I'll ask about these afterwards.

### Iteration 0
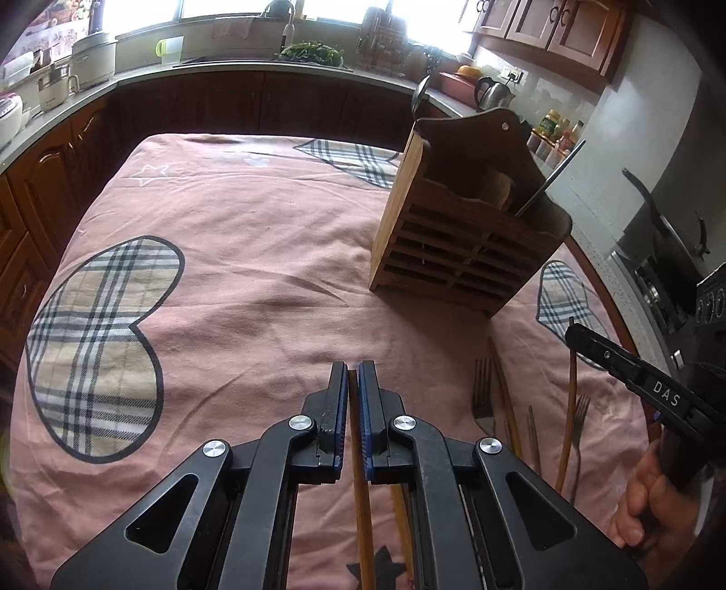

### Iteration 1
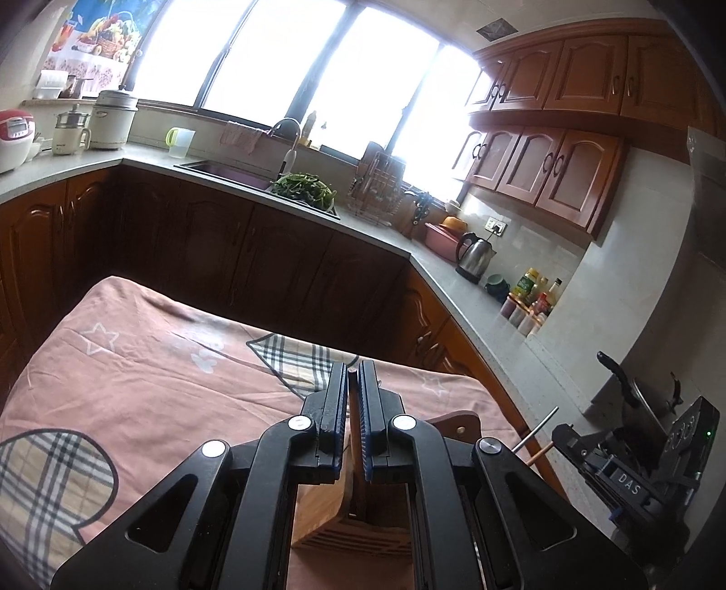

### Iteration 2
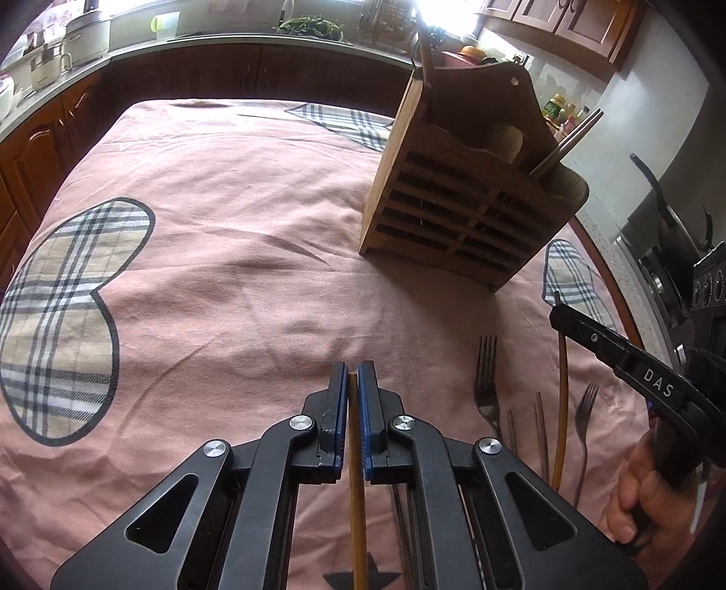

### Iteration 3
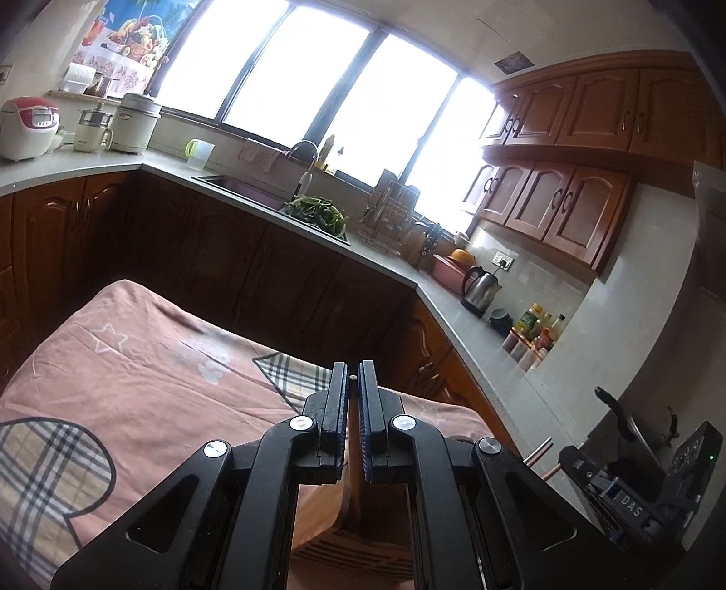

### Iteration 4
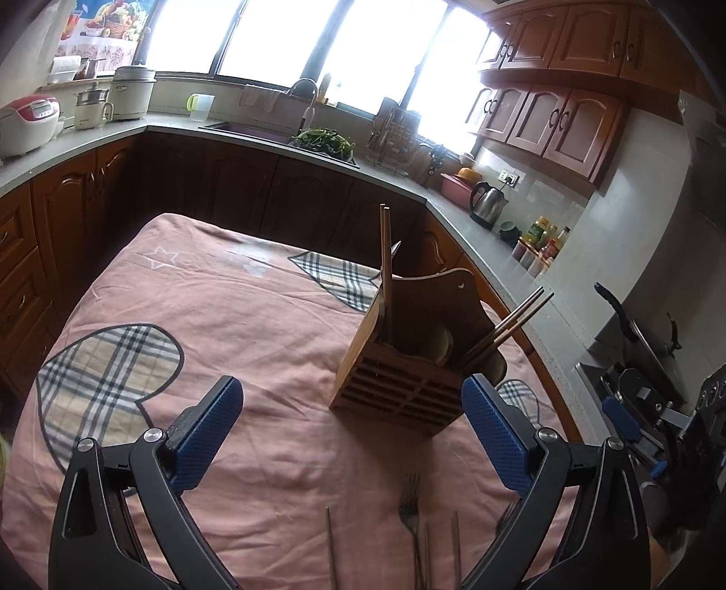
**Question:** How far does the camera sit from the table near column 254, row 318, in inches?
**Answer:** The camera is 13.9 inches from the table near column 254, row 318.

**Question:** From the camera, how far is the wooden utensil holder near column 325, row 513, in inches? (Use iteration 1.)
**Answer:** Roughly 5.8 inches from the viewpoint.

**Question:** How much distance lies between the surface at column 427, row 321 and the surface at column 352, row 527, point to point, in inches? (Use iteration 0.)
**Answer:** About 7.1 inches apart.

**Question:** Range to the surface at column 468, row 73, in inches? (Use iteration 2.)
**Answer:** It's 5.5 inches away.

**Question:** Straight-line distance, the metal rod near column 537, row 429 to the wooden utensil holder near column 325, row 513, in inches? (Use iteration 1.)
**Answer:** Best guess: 7.5 inches.

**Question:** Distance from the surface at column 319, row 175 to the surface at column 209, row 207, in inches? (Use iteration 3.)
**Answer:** Straight line: 28.5 inches.

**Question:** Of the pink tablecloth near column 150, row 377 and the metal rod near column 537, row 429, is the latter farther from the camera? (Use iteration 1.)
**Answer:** no

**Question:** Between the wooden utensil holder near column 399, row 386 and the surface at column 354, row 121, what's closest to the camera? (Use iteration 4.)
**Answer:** Pretty sure it's the wooden utensil holder near column 399, row 386.

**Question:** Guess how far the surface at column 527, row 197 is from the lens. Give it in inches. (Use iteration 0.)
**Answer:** Maybe 8.4 inches.

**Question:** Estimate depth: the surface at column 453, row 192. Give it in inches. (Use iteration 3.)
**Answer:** About 70.8 inches from the camera.

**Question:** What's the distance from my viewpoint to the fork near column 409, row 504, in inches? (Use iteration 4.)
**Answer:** Around 9.0 inches.

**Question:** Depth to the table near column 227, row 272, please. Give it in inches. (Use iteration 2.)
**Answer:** Depth: 6.9 inches.

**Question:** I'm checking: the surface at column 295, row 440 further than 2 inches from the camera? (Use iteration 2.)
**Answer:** yes

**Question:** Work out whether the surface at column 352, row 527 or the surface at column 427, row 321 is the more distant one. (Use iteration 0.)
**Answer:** The surface at column 427, row 321 is the more distant one.

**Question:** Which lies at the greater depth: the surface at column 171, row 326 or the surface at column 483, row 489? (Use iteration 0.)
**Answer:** The surface at column 171, row 326 is deeper.

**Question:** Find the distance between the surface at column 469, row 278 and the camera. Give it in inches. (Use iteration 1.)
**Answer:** Approximately 52.5 inches.

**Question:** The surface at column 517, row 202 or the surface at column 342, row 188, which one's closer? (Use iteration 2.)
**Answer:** The surface at column 517, row 202.

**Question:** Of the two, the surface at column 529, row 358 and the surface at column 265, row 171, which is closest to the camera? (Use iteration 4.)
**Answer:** the surface at column 529, row 358

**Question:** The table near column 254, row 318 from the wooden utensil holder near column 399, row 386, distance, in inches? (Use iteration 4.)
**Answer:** Close to 8.1 inches.

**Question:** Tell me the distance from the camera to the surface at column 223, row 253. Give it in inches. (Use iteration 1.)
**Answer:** Approximately 44.6 inches.

